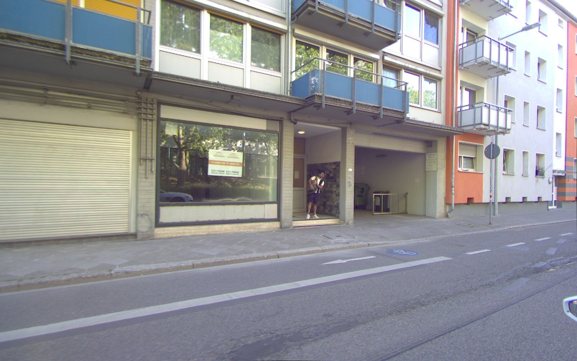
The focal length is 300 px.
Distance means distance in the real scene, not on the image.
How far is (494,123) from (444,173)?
9.98 feet

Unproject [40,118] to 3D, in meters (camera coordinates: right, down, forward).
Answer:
(-5.40, -1.33, 6.39)

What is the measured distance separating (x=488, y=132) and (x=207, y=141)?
43.7ft

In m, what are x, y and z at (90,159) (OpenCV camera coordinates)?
(-4.63, -0.52, 6.84)

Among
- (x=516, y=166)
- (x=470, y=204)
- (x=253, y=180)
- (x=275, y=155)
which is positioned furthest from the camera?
(x=516, y=166)

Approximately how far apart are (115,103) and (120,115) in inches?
10.8

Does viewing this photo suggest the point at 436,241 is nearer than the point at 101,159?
No

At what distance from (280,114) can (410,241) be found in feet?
17.3

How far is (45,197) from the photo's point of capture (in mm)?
6442

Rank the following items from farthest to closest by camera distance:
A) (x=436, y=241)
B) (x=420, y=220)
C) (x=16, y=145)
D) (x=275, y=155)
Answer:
1. (x=420, y=220)
2. (x=275, y=155)
3. (x=436, y=241)
4. (x=16, y=145)

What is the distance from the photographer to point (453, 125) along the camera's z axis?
12.3 meters

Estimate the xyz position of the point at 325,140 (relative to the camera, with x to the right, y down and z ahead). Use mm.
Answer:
(1354, -1572, 11485)

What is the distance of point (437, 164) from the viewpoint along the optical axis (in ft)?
43.6

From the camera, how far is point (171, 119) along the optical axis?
7.72 meters

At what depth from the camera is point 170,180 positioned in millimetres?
20772

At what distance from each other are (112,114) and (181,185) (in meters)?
14.6

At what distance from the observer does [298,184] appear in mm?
12921

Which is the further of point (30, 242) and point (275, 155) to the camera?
point (275, 155)

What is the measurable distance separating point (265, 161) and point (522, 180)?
51.8ft

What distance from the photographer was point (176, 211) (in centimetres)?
781

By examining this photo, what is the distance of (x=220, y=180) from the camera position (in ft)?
47.6

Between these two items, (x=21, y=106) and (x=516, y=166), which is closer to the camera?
(x=21, y=106)

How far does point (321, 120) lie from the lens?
1006 centimetres
